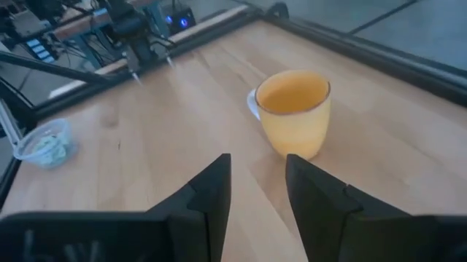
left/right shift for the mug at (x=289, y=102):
right 6.2 cm
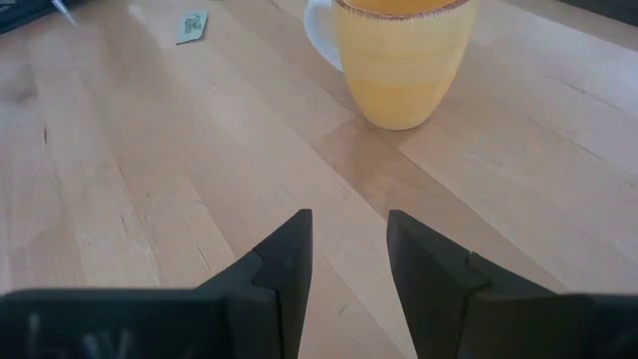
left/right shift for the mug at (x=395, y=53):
right 3.2 cm
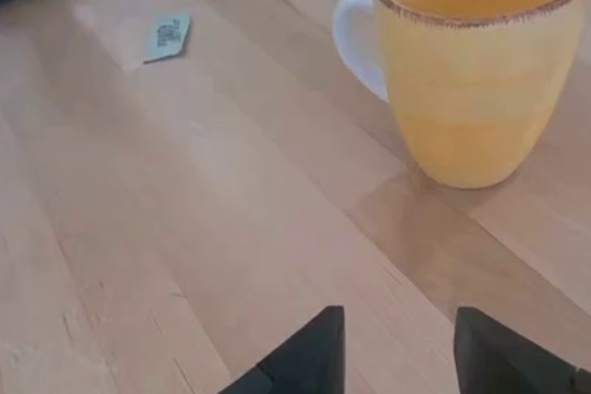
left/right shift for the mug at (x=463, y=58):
right 2.9 cm
